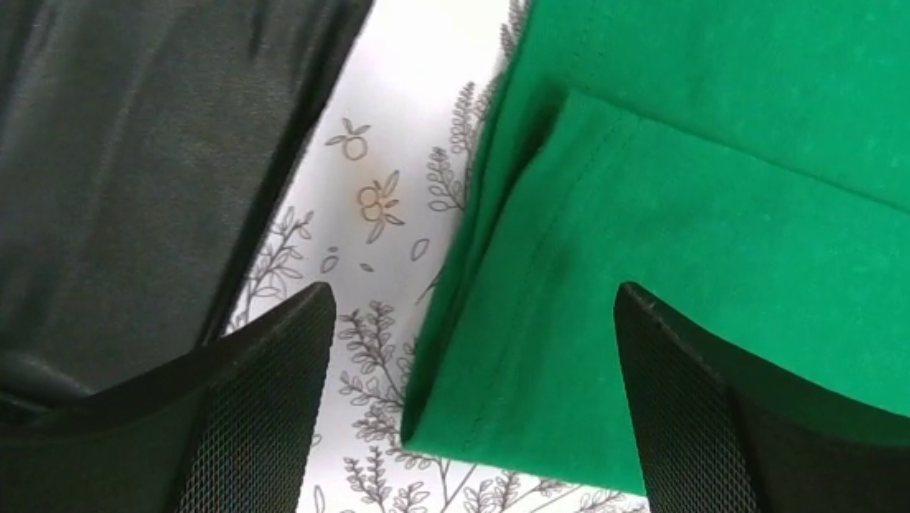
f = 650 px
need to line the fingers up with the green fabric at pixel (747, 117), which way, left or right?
Right.
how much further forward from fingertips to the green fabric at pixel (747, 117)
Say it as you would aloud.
Forty-seven millimetres.
